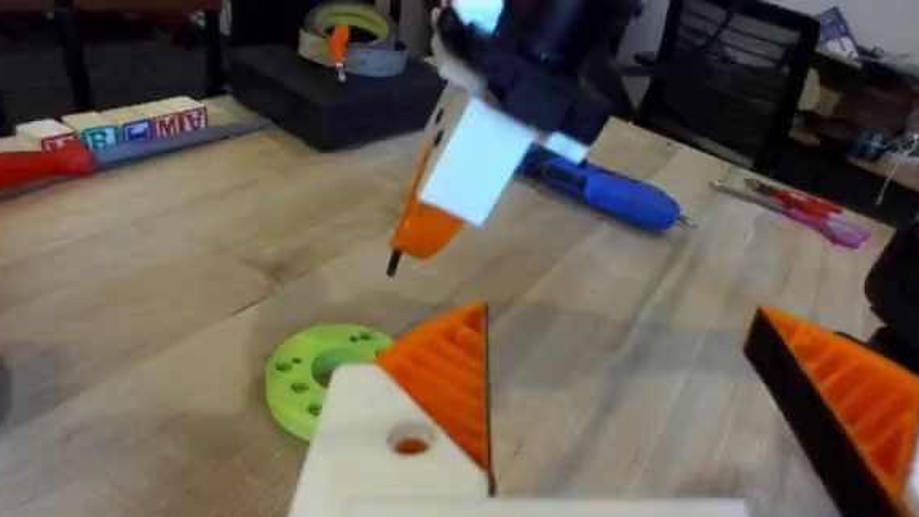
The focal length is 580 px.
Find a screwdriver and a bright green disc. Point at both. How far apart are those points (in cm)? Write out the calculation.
Screwdriver: at (621, 197), depth ≈ 62.2 cm
Bright green disc: at (331, 345), depth ≈ 36.7 cm
Difference in the image plane ≈ 27.9 cm
Depth difference = 62.2 - 36.7 = 25.5 cm
Distance = √(difference in the image plane² + depth difference²) = √(27.9² + 25.5²) = 37.8 cm
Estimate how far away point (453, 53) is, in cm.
23.0
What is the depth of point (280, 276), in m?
0.441
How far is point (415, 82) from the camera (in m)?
0.693
